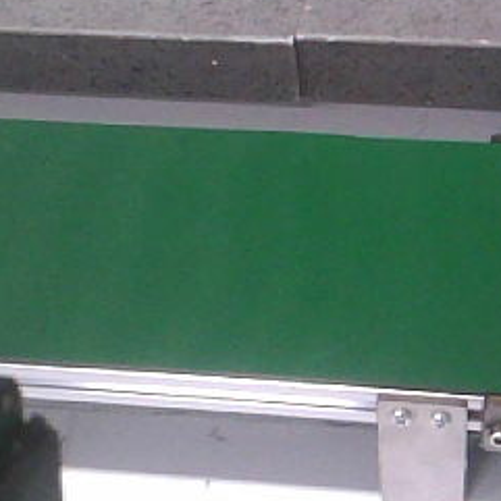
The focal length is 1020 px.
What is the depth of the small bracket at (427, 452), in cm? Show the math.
Real size ≈ 3.4 cm
Edges: (379, 452), (466, 452)
Size in pixels = 466 − 379 = 87 px
Depth = focal length × real size / size in pixels = 1020 × 3.4 / 87 = 39.9 cm
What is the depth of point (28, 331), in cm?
40.5
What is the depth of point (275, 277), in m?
0.423
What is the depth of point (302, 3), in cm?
55.6
